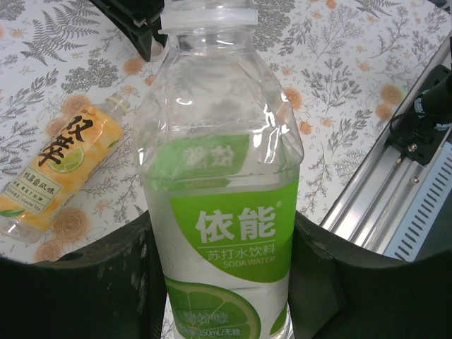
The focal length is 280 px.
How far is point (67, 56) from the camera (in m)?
0.431
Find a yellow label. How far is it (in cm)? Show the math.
Location: (65, 164)
Endpoints: (18, 219), (104, 113)
Size in the image = √((104 − 18)² + (219 − 113)²) = 136 px
Physical size ≈ 15.1 cm
Depth = focal length × physical size / size in the image = 280 × 15.1 / 136 = 31.1 cm
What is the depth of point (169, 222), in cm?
9.1
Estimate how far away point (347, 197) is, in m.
0.402
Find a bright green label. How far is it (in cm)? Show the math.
Location: (241, 231)
Endpoints: (191, 244), (292, 230)
Size in the image = √((292 − 191)² + (244 − 230)²) = 102 px
Physical size ≈ 3.6 cm
Depth = focal length × physical size / size in the image = 280 × 3.6 / 102 = 9.9 cm
